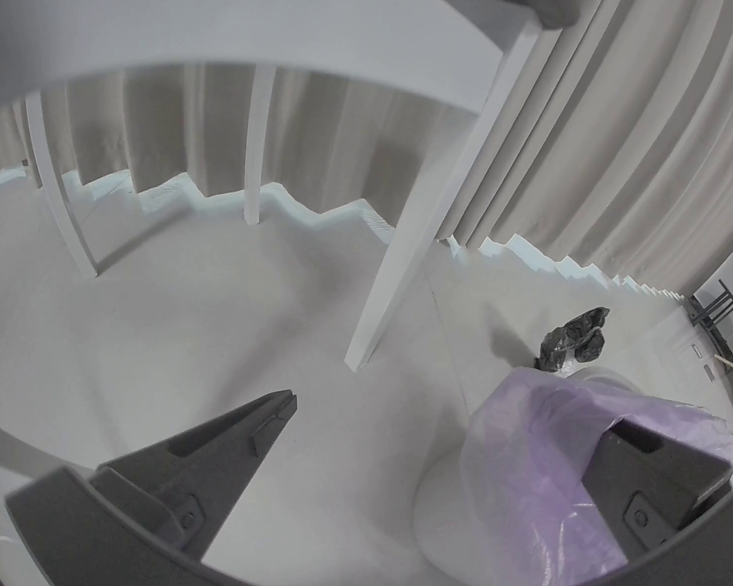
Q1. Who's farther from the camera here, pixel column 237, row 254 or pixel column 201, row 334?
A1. pixel column 237, row 254

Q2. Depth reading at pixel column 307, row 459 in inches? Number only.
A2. 11

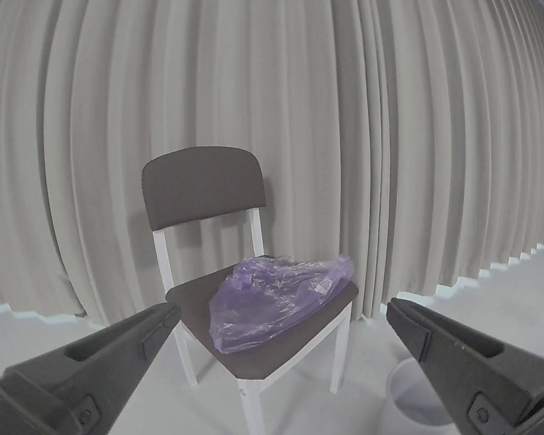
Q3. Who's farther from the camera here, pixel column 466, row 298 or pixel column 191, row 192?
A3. pixel column 466, row 298

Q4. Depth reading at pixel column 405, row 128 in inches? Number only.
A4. 33

